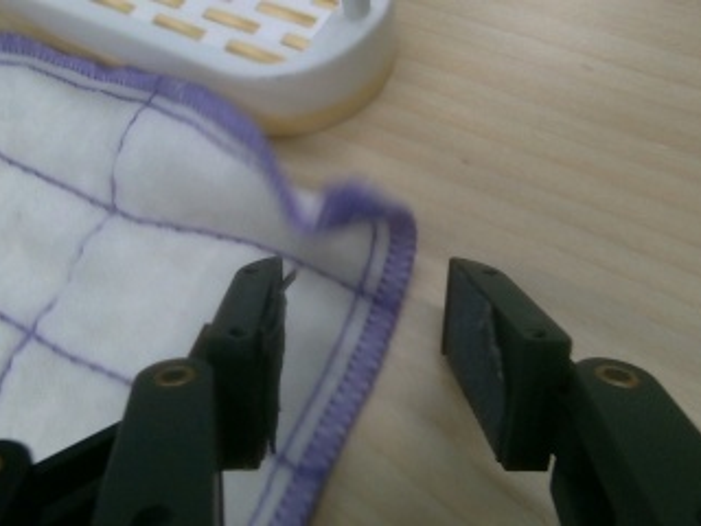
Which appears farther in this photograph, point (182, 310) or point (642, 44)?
point (642, 44)

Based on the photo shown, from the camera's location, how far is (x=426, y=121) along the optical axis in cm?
14.5

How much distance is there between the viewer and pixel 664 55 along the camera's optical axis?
144 mm

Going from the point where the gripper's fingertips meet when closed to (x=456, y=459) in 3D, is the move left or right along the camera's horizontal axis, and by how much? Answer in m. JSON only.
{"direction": "right", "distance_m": 0.023}

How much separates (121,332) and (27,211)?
0.058 m

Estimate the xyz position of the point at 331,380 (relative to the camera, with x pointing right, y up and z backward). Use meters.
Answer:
(-0.005, -0.030, -0.121)

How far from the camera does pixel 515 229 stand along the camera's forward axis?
0.130 metres

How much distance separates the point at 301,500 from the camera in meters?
0.112

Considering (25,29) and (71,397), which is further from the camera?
(25,29)

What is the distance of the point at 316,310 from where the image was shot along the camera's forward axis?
0.128 meters

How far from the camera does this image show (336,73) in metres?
0.129

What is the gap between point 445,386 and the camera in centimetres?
11.8

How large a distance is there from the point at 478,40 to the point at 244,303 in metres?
0.122

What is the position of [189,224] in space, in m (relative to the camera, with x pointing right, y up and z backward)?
(-0.049, 0.012, -0.141)

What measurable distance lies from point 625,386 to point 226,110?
4.80 inches

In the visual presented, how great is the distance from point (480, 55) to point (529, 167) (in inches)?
1.65

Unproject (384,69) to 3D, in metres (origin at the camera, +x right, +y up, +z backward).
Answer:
(0.010, 0.059, -0.145)

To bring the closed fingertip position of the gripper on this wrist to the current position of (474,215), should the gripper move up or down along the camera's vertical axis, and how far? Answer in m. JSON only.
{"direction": "up", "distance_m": 0.019}

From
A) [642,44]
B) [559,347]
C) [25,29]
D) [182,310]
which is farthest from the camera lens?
[25,29]

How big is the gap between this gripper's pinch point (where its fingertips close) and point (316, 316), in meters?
0.020

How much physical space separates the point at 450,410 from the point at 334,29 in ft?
0.337

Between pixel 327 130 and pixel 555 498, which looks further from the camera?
pixel 327 130

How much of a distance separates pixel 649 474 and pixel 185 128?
5.46 inches

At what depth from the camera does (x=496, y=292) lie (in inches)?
3.32

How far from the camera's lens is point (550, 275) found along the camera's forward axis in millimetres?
124

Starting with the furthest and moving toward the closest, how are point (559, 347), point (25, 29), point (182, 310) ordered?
point (25, 29)
point (182, 310)
point (559, 347)

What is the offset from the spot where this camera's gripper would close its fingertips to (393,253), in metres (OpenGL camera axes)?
(0.010, 0.009, -0.017)
